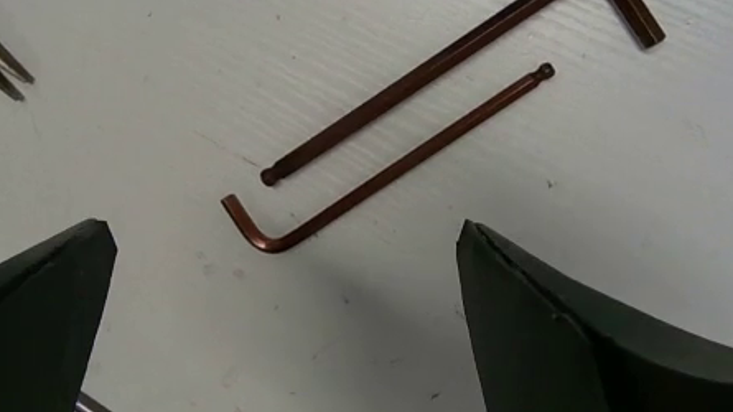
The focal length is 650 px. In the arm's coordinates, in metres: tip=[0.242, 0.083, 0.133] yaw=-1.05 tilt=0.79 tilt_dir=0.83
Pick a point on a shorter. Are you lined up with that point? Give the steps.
Shorter: at (410, 160)
Where the gripper would land, going straight down: (385, 164)
Gap right in the picture ≈ 0.010 m
Gap up in the picture ≈ 0.002 m
Picture right, in the arm's axes = (cos(yaw), sin(yaw)) = (cos(-1.05), sin(-1.05)) = (0.498, -0.867)
Picture up, in the arm's axes = (-sin(yaw), cos(yaw)) = (0.867, 0.498)
Move = gap right × picture right + gap up × picture up = 0.010 × (0.498, -0.867) + 0.002 × (0.867, 0.498) = (0.007, -0.008) m
New position = tip + move = (0.242, 0.083) + (0.007, -0.008) = (0.249, 0.075) m
Distance to move = √(0.007² + (-0.008)²) = 0.011 m
Lined up (within 0.02 m)? 0.011 < 0.02, so yes
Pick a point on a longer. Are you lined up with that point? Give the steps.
Longer: at (460, 56)
Where the gripper would land, going straight down: (385, 164)
Gap right in the picture ≈ 0.029 m
Gap up in the picture ≈ 0.043 m
Picture right, in the arm's axes = (cos(yaw), sin(yaw)) = (cos(-1.05), sin(-1.05)) = (0.498, -0.867)
Picture up, in the arm's axes = (-sin(yaw), cos(yaw)) = (0.867, 0.498)
Move = gap right × picture right + gap up × picture up = 0.029 × (0.498, -0.867) + 0.043 × (0.867, 0.498) = (0.052, -0.004) m
New position = tip + move = (0.242, 0.083) + (0.052, -0.004) = (0.294, 0.079) m
Distance to move = √(0.052² + (-0.004)²) = 0.052 m
Lined up (within 0.02 m)? 0.052 ≥ 0.02, so no
